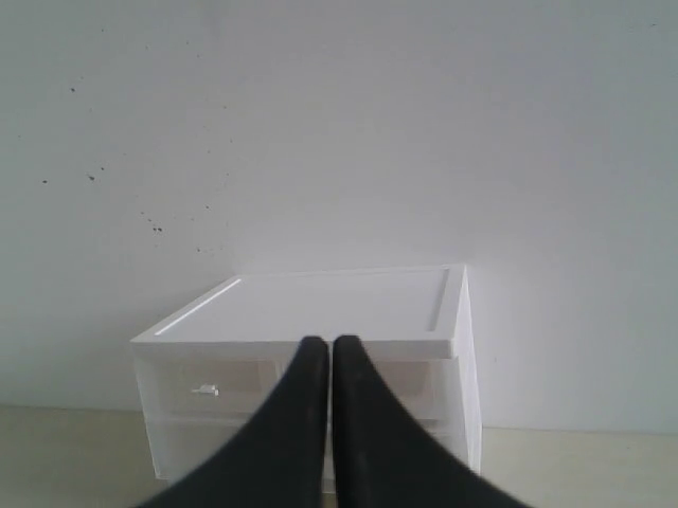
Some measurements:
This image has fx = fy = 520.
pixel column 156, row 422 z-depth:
597 millimetres
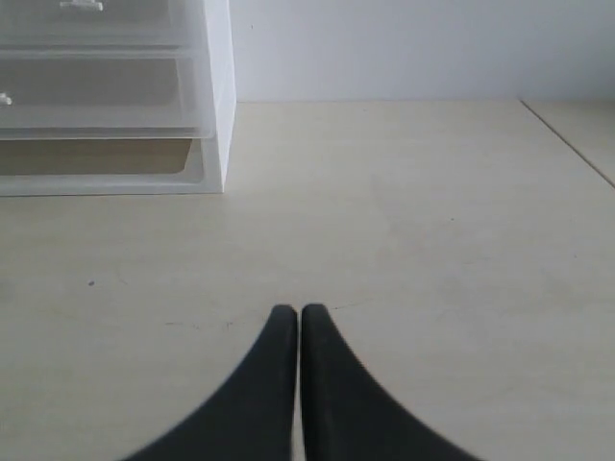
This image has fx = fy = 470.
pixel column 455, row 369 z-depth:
304 millimetres
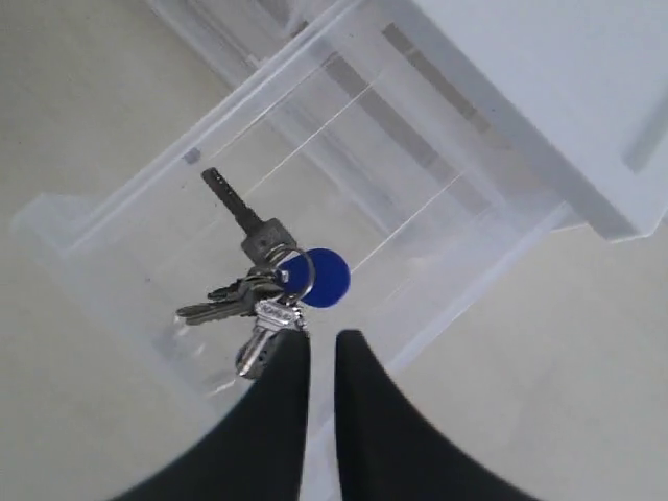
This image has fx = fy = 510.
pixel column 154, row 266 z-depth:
371 millimetres
